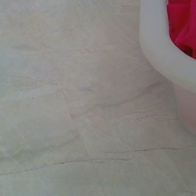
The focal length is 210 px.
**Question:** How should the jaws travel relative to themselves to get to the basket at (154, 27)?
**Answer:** 1.0 inches to the right, 2.1 inches up and 1.2 inches forward

